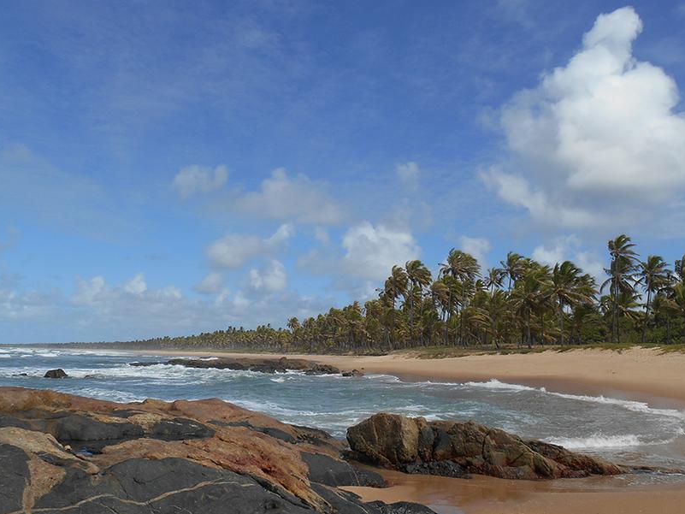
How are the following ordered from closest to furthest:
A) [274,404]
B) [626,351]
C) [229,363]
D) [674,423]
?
[674,423], [274,404], [626,351], [229,363]

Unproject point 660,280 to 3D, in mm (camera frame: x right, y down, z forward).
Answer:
(36209, 2668, 60679)

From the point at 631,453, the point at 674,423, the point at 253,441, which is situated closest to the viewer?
the point at 253,441

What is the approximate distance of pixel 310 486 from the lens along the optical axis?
7.10 m

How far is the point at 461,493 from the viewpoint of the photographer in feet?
32.5

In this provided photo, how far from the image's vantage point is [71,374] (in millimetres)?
48285

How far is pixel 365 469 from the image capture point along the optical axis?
11297 millimetres

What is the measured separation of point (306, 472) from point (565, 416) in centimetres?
1352

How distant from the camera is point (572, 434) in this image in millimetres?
15402

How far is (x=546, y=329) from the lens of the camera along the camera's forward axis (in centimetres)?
6695

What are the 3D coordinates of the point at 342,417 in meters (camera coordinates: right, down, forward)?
(0.00, 5.92, 19.60)

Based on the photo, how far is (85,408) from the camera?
28.9 ft

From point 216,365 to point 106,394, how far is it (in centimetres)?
4206

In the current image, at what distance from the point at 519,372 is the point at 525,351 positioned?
16521mm

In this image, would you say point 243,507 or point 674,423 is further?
point 674,423

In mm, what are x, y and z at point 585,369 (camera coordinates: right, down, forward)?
(17592, 8143, 38704)

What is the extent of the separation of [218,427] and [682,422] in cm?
1577

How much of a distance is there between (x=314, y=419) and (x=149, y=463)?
1391 centimetres

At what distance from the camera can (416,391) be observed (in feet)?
100

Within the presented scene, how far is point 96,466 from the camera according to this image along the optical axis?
569cm

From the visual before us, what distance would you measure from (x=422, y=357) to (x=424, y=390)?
38.5 m

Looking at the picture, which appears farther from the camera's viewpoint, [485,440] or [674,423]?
[674,423]

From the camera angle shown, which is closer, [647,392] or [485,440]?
[485,440]
